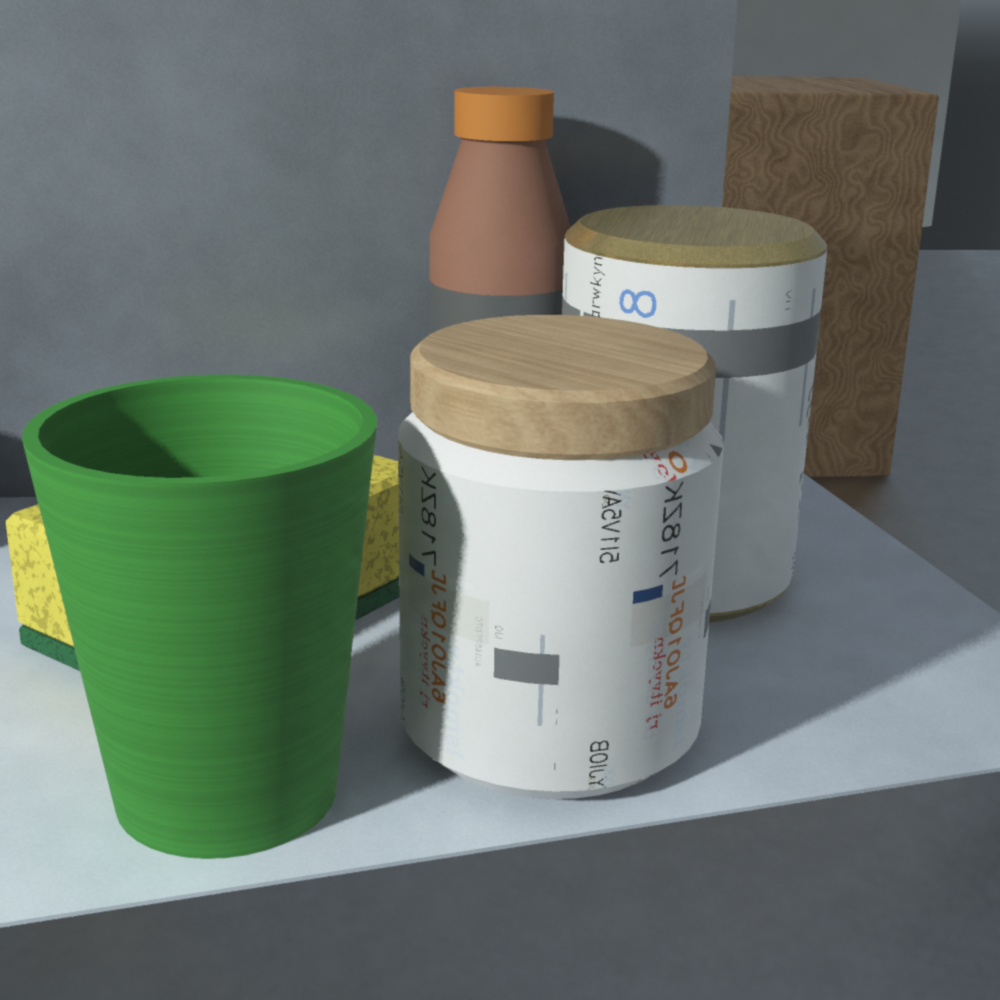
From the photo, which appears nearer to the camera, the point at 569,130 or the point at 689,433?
the point at 689,433

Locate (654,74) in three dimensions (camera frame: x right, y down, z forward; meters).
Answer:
(0.051, -0.140, 0.450)

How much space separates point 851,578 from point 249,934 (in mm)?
1204

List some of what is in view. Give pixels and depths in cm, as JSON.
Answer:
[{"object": "cup", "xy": [210, 595], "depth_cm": 26.1}]

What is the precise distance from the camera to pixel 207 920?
1503 millimetres

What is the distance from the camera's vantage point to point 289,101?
0.44 m

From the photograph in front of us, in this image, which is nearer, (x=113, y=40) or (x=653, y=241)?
(x=653, y=241)

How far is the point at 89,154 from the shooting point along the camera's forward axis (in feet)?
1.45

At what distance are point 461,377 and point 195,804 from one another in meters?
0.10

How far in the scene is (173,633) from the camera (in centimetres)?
26.4

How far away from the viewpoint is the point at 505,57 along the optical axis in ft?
1.46

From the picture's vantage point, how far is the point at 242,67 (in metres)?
0.44

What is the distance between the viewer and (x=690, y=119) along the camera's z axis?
17.96 inches

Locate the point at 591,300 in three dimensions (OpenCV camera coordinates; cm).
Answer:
(2.5, -5.5, 37.7)

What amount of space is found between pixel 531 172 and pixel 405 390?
10.2 cm

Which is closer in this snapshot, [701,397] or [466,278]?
[701,397]

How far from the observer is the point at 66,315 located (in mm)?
461

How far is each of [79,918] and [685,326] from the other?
1345mm
